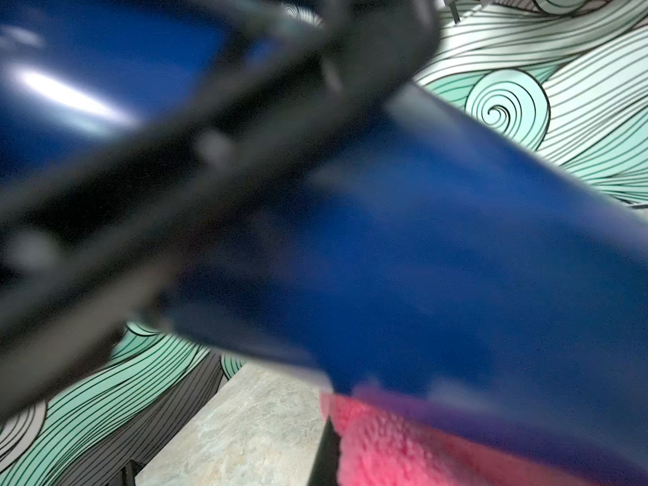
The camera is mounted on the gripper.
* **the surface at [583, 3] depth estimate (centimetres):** 37.7
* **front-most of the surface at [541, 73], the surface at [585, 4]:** surface at [585, 4]
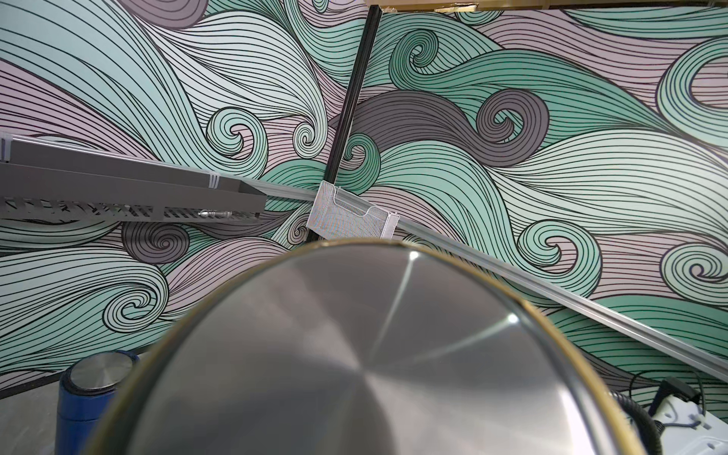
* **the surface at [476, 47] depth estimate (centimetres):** 61.9
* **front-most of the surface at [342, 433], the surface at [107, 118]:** surface at [342, 433]
